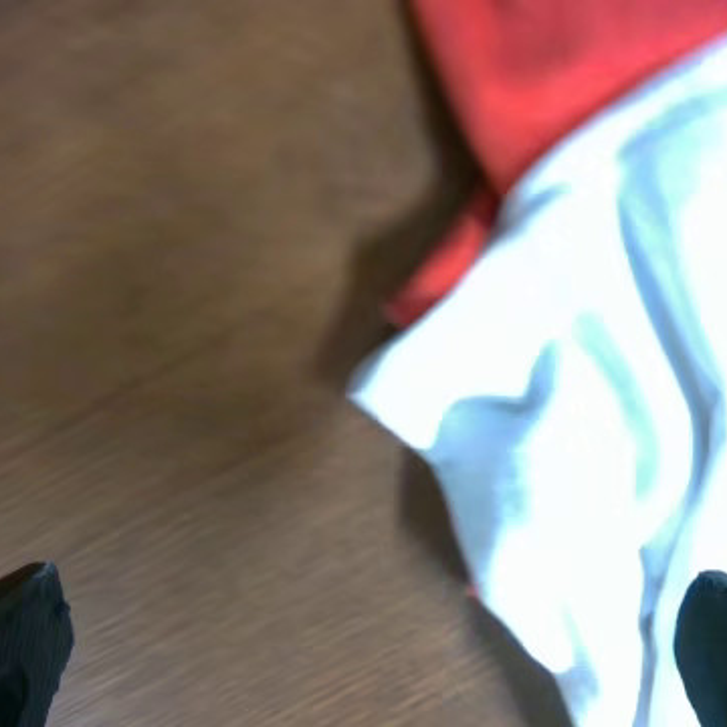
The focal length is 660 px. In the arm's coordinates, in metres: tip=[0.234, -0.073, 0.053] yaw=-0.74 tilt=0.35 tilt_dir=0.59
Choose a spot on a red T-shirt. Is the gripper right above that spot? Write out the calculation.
Red T-shirt: at (580, 59)
Going straight down, the gripper lands at: (348, 479)
Gap right in the image ~ 0.048 m
Gap up in the image ~ 0.095 m
Image right, in the arm's axes = (cos(yaw), sin(yaw)) = (cos(-0.74), sin(-0.74)) = (0.738, -0.674)
Image up, in the arm's axes = (-sin(yaw), cos(yaw)) = (0.674, 0.738)
Move = gap right * image right + gap up * image up = 0.048 * (0.738, -0.674) + 0.095 * (0.674, 0.738) = (0.099, 0.038) m
Goal = tip + move = (0.234, -0.073) + (0.099, 0.038) = (0.333, -0.035) m
Distance to move = sqrt(0.099**2 + 0.038**2) = 0.106 m
Lined up (within 0.02 m)? 0.106 >= 0.02, so no
